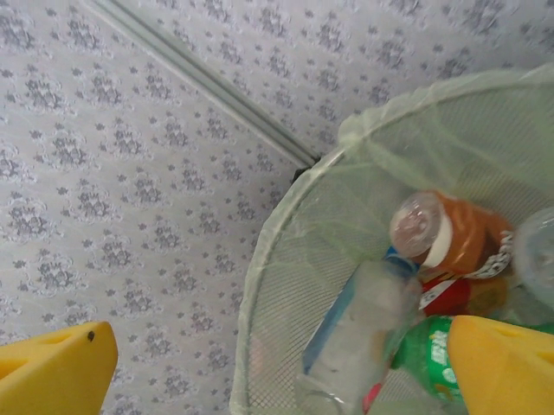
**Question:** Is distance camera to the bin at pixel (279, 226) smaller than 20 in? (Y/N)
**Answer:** Y

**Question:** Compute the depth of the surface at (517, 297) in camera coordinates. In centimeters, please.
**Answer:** Estimated at 26.3 cm.

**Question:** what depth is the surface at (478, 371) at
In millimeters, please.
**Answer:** Somewhere near 81 mm.

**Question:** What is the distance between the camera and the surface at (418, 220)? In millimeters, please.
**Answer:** About 258 mm from the camera.

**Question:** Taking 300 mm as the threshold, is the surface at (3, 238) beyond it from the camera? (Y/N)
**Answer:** Y

